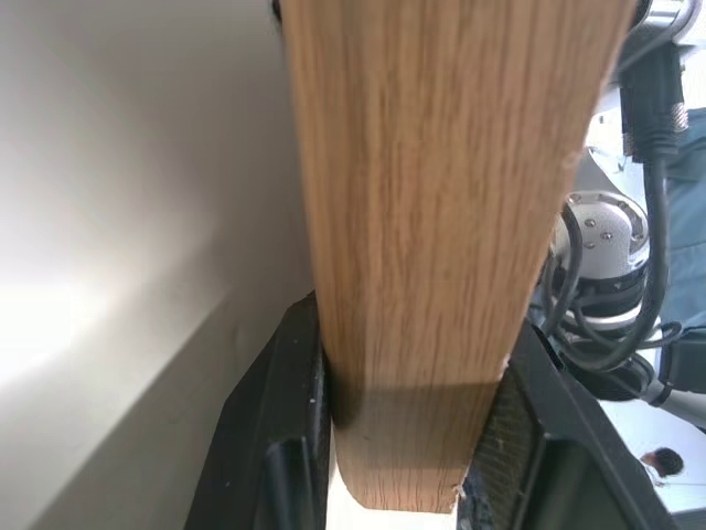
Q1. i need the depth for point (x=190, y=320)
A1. 8.0 cm.

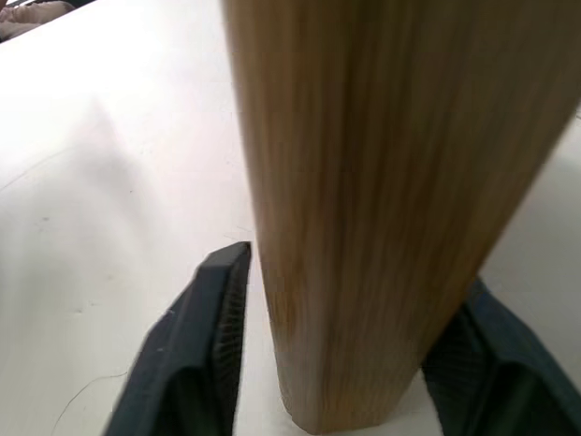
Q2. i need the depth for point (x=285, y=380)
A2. 9.1 cm.

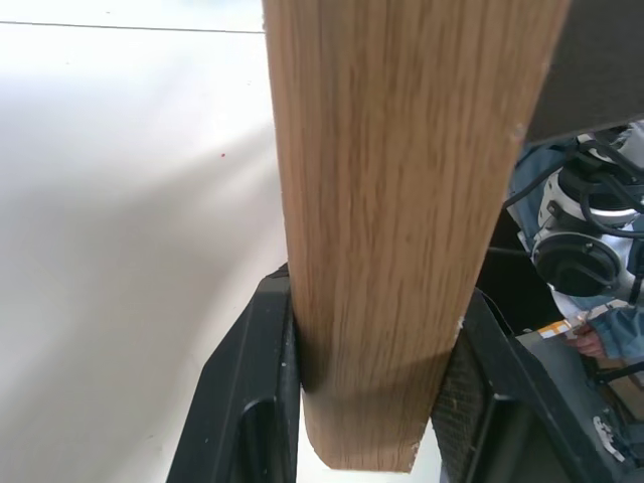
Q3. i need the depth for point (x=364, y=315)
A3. 6.4 cm.

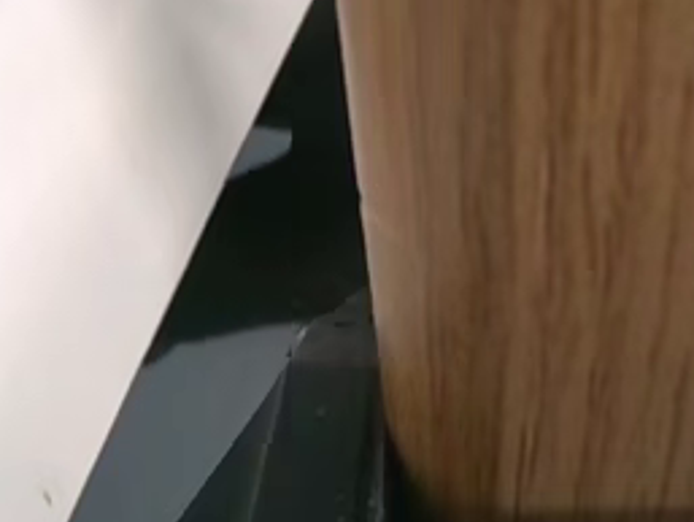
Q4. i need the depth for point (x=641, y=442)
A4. 6.1 cm.

